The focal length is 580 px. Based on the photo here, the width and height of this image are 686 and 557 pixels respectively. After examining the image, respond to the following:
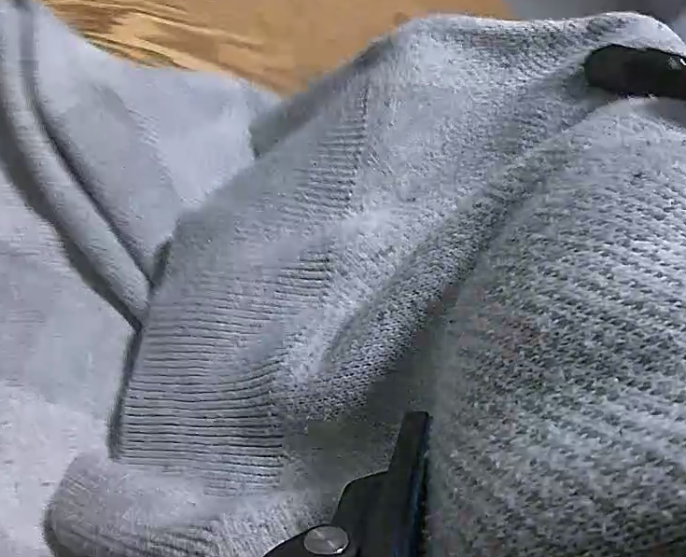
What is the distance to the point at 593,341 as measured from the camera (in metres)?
0.080

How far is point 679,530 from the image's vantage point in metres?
0.055

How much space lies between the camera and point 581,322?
8.3 cm

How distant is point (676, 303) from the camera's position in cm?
7.4

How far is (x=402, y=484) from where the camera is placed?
0.096m

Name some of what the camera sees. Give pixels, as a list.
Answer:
- grey knit sweater (335, 299)

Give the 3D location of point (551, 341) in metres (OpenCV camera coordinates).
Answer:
(0.032, 0.010, 0.086)

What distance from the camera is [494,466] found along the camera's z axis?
0.083 meters

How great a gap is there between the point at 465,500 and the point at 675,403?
3.6 cm

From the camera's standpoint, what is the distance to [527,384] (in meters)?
0.086

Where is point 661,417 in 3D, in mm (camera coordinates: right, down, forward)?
(41, 19, 66)

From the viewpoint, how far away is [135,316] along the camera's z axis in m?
0.215
